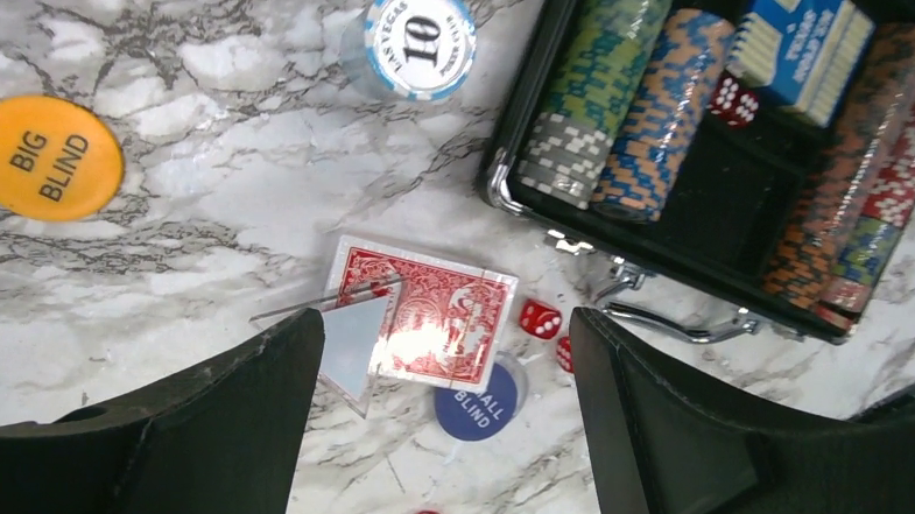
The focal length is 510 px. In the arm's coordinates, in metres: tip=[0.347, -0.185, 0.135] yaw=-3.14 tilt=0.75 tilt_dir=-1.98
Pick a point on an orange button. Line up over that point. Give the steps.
Orange button: pixel (47, 156)
Going straight down, the gripper lands at: (385, 258)
Offset right in the image ≈ -0.129 m
Offset up in the image ≈ 0.047 m
Image right, in the arm's axes = (cos(yaw), sin(yaw)) = (cos(-3.14), sin(-3.14)) = (-1.000, -0.002)
Image up, in the arm's axes = (-sin(yaw), cos(yaw)) = (0.002, -1.000)
Move = offset right · image right + offset up · image up = -0.129 · (-1.000, -0.002) + 0.047 · (0.002, -1.000) = (0.129, -0.047) m
Target = tip + move = (0.347, -0.185) + (0.129, -0.047) = (0.476, -0.232) m
Length of the move = √(0.129² + (-0.047)²) = 0.137 m
Already lined up (within 0.02 m)? 0.137 ≥ 0.02, so no
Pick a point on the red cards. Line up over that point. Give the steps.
Red cards: pixel (452, 302)
Going straight down, the gripper lands at: (385, 258)
Offset right in the image ≈ 0.032 m
Offset up in the image ≈ -0.023 m
Image right, in the arm's axes = (cos(yaw), sin(yaw)) = (cos(-3.14), sin(-3.14)) = (-1.000, -0.002)
Image up, in the arm's axes = (-sin(yaw), cos(yaw)) = (0.002, -1.000)
Move = offset right · image right + offset up · image up = 0.032 · (-1.000, -0.002) + (-0.023) · (0.002, -1.000) = (-0.032, 0.023) m
Target = tip + move = (0.347, -0.185) + (-0.032, 0.023) = (0.315, -0.162) m
Length of the move = √((-0.032)² + 0.023²) = 0.039 m
Already lined up (within 0.02 m)? 0.039 ≥ 0.02, so no
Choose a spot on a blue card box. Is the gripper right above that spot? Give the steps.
Blue card box: pixel (802, 41)
Going straight down, the gripper lands at: (385, 258)
Offset right in the image ≈ 0.235 m
Offset up in the image ≈ 0.111 m
Image right, in the arm's axes = (cos(yaw), sin(yaw)) = (cos(-3.14), sin(-3.14)) = (-1.000, -0.002)
Image up, in the arm's axes = (-sin(yaw), cos(yaw)) = (0.002, -1.000)
Move = offset right · image right + offset up · image up = 0.235 · (-1.000, -0.002) + 0.111 · (0.002, -1.000) = (-0.235, -0.111) m
Target = tip + move = (0.347, -0.185) + (-0.235, -0.111) = (0.112, -0.296) m
Length of the move = √((-0.235)² + (-0.111)²) = 0.260 m
Lined up (within 0.02 m)? 0.260 ≥ 0.02, so no
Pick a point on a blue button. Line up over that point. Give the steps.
Blue button: pixel (478, 403)
Going straight down, the gripper lands at: (385, 258)
Offset right in the image ≈ 0.052 m
Offset up in the image ≈ -0.089 m
Image right, in the arm's axes = (cos(yaw), sin(yaw)) = (cos(-3.14), sin(-3.14)) = (-1.000, -0.002)
Image up, in the arm's axes = (-sin(yaw), cos(yaw)) = (0.002, -1.000)
Move = offset right · image right + offset up · image up = 0.052 · (-1.000, -0.002) + (-0.089) · (0.002, -1.000) = (-0.052, 0.089) m
Target = tip + move = (0.347, -0.185) + (-0.052, 0.089) = (0.295, -0.096) m
Length of the move = √((-0.052)² + 0.089²) = 0.103 m
Already lined up (within 0.02 m)? 0.103 ≥ 0.02, so no
